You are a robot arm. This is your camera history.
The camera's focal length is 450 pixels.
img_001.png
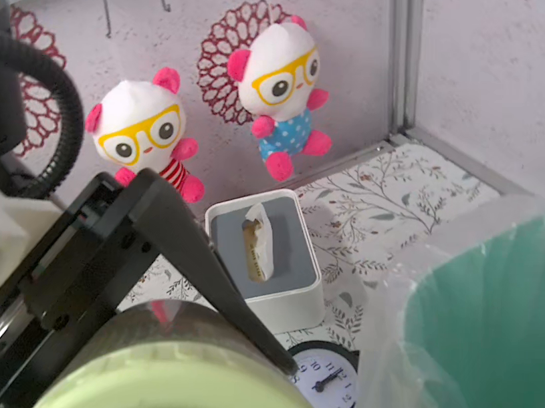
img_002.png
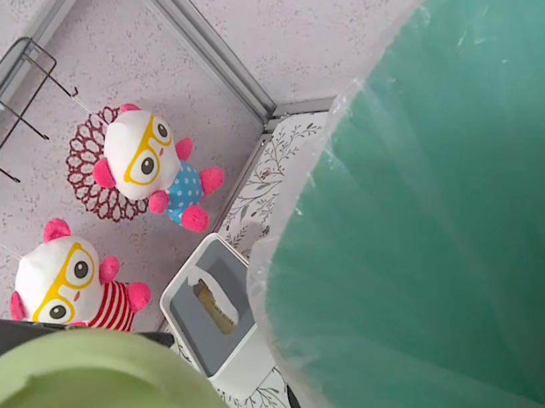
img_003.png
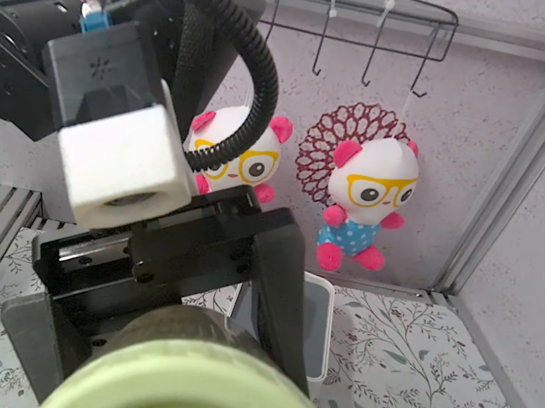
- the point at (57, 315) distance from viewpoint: 16 centimeters.
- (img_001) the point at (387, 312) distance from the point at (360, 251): 41 centimeters.
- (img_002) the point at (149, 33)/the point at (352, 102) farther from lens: The point at (149, 33).
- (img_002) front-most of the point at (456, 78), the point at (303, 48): The point at (456, 78).
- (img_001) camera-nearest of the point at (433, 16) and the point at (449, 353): The point at (449, 353).
